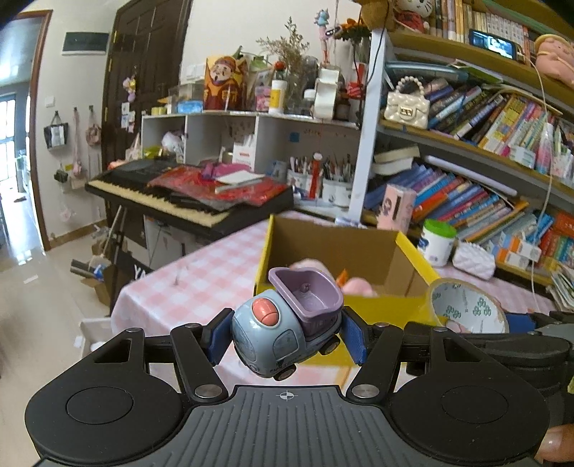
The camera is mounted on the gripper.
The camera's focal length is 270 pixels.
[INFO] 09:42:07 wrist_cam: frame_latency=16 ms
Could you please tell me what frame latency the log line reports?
The log line reports a frame latency of 16 ms.
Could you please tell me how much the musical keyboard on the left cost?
I'm sorry, but I can't tell the keyboard's price from the photo.
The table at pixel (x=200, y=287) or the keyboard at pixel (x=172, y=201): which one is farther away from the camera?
the keyboard
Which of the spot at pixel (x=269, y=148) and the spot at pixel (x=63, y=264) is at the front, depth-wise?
the spot at pixel (x=269, y=148)
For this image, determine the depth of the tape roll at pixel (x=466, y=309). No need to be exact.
21 cm
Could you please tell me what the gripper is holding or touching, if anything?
The gripper appears to be holding a round roll with a shiny, bluish-purple outer surface between its black jaws.
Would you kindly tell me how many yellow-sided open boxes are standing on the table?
There is one yellow-sided open box on the table.
